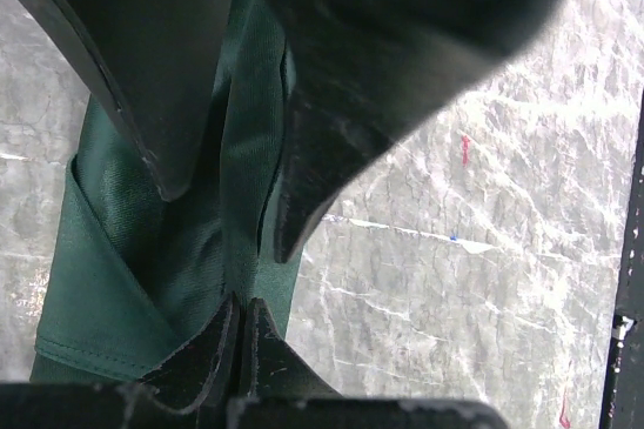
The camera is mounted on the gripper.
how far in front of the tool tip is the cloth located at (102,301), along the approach 1.1 cm
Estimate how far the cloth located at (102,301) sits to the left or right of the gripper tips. 5.4 cm to the left
